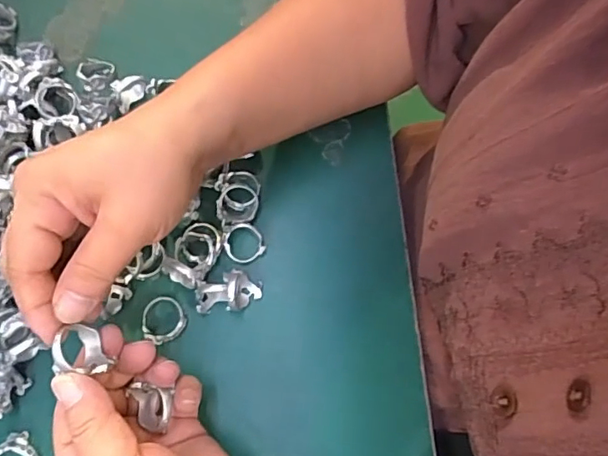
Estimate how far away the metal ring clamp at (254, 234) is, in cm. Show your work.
Opposite edges: (222, 245), (265, 245)
Physical size ≈ 2.7 cm
Size in pixels = 265 − 222 = 43 px
Focal length ≈ 510 px
Depth = focal length × physical size / size in pixels = 510 × 2.7 / 43 = 32.0 cm
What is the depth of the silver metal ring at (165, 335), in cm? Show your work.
Opposite edges: (162, 296), (162, 345)
Physical size ≈ 3.0 cm
Size in pixels = 345 − 296 = 49 px
Depth = focal length × physical size / size in pixels = 510 × 3.0 / 49 = 31.2 cm
